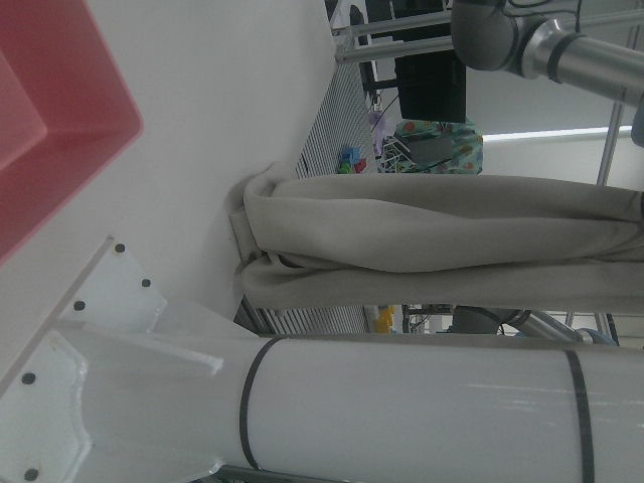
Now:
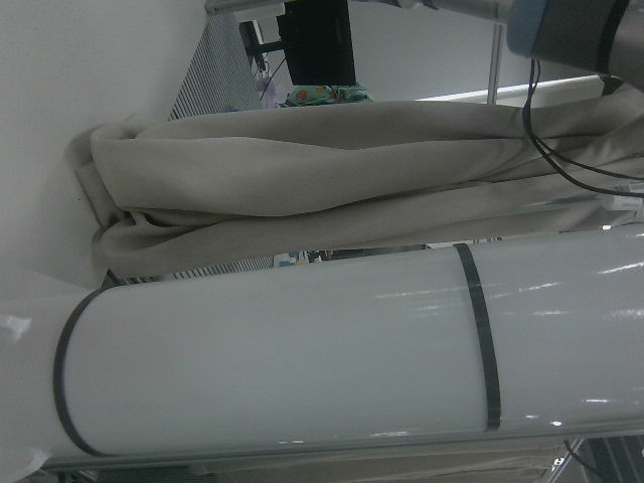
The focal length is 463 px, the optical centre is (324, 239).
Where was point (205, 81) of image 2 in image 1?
[328, 124]
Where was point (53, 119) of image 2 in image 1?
[220, 174]
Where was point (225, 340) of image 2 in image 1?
[371, 404]
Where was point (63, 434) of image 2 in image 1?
[241, 452]
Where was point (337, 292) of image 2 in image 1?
[462, 380]
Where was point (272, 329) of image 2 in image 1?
[408, 402]
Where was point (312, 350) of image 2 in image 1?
[439, 426]
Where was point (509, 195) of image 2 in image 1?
[619, 278]
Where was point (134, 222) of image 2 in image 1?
[269, 262]
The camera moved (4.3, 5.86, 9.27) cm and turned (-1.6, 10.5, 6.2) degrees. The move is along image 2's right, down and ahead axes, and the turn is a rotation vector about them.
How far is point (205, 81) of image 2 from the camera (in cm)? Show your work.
Same point in image 1: (328, 124)
Lens distortion: small
With the camera's turn undone = (328, 124) rotated by (1.6, -10.5, -6.2) degrees = (229, 113)
Disparity in y = 113 - 81 = 32 px
Pixels from centre = 113 - 239 = -126 px
Depth = (focal length * move down - pixels from centre * move ahead) / disparity = (463 * 5.86 - (-126) * 9.27) / 32 = (2713.18 - (-1168.02)) / 32 = 3881.2 / 32 = 121.3 cm
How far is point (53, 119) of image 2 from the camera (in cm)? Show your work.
Same point in image 1: (220, 174)
Lens distortion: small
With the camera's turn undone = (220, 174) rotated by (1.6, -10.5, -6.2) degrees = (118, 173)
Disparity in x = 118 - 53 = 65 px
Pixels from centre = 118 - 324 = -206 px
Depth = (focal length * move right - pixels from centre * move ahead) / disparity = (463 * 4.3 - (-206) * 9.27) / 65 = (1990.9 - (-1909.62)) / 65 = 3900.52 / 65 = 60.0 cm
